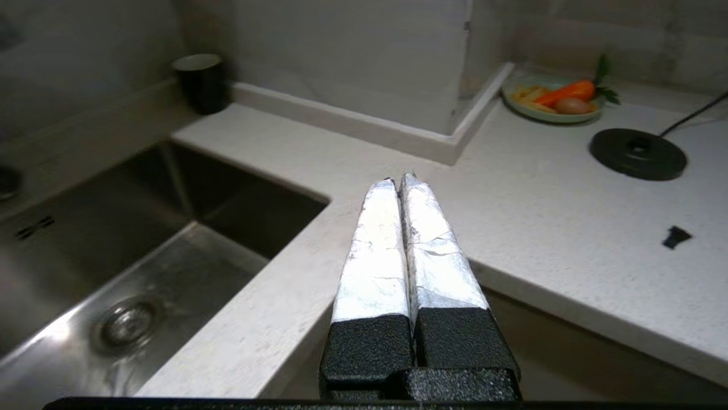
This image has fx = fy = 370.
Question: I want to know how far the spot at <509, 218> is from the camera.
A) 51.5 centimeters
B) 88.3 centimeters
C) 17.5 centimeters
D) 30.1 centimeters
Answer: A)

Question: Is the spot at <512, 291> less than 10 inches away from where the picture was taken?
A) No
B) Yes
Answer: A)

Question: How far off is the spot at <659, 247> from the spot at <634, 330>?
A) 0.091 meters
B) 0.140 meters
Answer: B)

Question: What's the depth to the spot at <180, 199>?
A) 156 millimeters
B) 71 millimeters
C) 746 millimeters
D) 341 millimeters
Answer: C)

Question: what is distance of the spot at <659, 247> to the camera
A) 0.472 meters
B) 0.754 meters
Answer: A)

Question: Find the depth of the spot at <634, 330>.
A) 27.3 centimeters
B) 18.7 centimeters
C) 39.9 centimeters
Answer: C)

